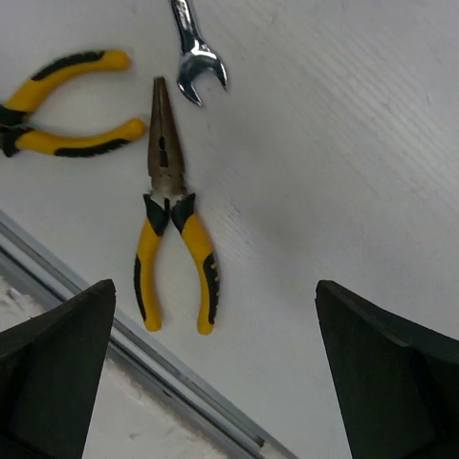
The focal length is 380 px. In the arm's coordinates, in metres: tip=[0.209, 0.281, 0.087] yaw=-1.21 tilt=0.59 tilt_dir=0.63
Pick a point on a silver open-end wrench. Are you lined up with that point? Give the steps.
Silver open-end wrench: pixel (198, 57)
Where the gripper would land: (240, 228)
Offset right in the image: about -0.024 m
Offset up in the image: about 0.099 m
Image right, in the arm's axes = (cos(yaw), sin(yaw)) = (cos(-1.21), sin(-1.21)) = (0.353, -0.936)
Image up, in the arm's axes = (-sin(yaw), cos(yaw)) = (0.936, 0.353)
Move = offset right * image right + offset up * image up = -0.024 * (0.353, -0.936) + 0.099 * (0.936, 0.353) = (0.084, 0.057) m
Target = tip + move = (0.209, 0.281) + (0.084, 0.057) = (0.293, 0.338) m
Length of the move = sqrt(0.084^2 + 0.057^2) = 0.102 m
Lined up (within 0.02 m)? 0.102 >= 0.02, so no
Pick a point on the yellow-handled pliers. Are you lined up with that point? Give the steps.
Yellow-handled pliers: pixel (168, 201)
Where the gripper would land: (240, 228)
Offset right in the image: about -0.044 m
Offset up in the image: about 0.018 m
Image right, in the arm's axes = (cos(yaw), sin(yaw)) = (cos(-1.21), sin(-1.21)) = (0.353, -0.936)
Image up, in the arm's axes = (-sin(yaw), cos(yaw)) = (0.936, 0.353)
Move = offset right * image right + offset up * image up = -0.044 * (0.353, -0.936) + 0.018 * (0.936, 0.353) = (0.001, 0.048) m
Target = tip + move = (0.209, 0.281) + (0.001, 0.048) = (0.210, 0.329) m
Length of the move = sqrt(0.001^2 + 0.048^2) = 0.048 m
Lined up (within 0.02 m)? 0.048 >= 0.02, so no
